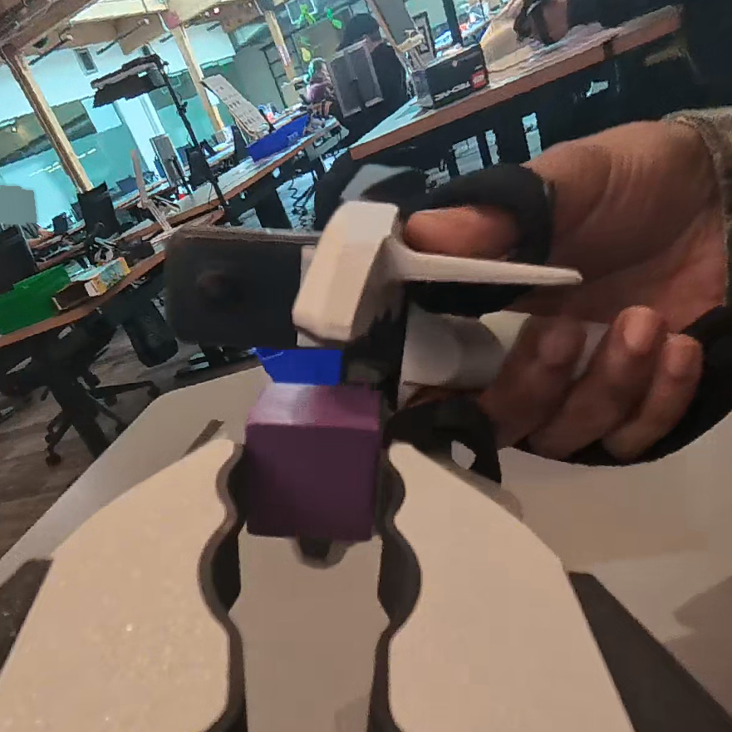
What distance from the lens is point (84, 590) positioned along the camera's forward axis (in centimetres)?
8.1

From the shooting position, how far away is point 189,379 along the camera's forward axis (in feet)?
11.819

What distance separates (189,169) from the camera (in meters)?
4.775

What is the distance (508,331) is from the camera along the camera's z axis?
25.0 cm

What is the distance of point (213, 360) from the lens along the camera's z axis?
3.662 metres

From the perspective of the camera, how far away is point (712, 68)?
1817 millimetres

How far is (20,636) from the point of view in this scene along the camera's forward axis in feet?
0.238
